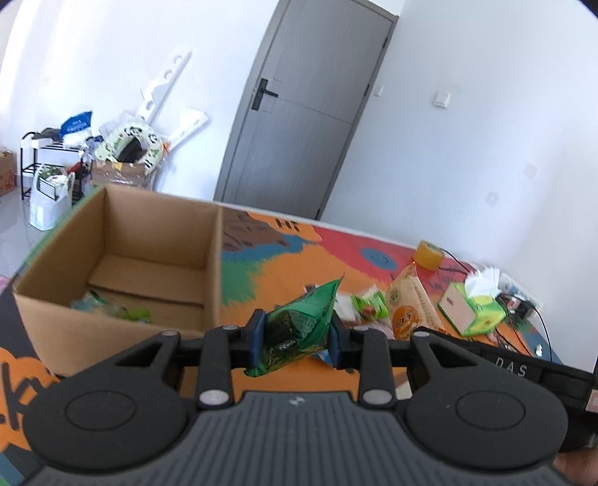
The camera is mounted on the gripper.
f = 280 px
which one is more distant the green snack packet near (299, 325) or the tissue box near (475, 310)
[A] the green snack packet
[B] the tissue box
B
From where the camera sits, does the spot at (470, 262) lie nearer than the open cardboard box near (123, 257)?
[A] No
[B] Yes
A
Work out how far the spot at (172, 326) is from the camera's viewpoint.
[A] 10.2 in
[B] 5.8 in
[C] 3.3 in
A
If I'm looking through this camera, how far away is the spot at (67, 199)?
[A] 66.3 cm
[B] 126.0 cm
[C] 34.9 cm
B
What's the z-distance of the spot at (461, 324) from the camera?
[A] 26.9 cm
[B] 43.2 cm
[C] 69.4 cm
B
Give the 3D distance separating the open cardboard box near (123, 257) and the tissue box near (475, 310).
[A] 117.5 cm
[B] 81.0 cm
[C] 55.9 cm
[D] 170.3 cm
C
